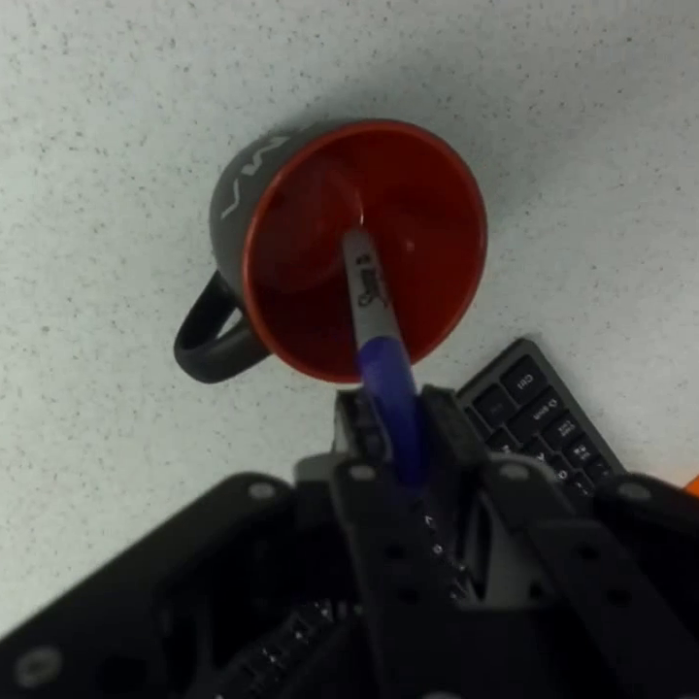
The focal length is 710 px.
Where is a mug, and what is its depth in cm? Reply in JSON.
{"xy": [334, 176], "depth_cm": 29.2}
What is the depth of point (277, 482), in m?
0.12
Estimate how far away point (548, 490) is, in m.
0.12
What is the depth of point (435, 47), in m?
0.31
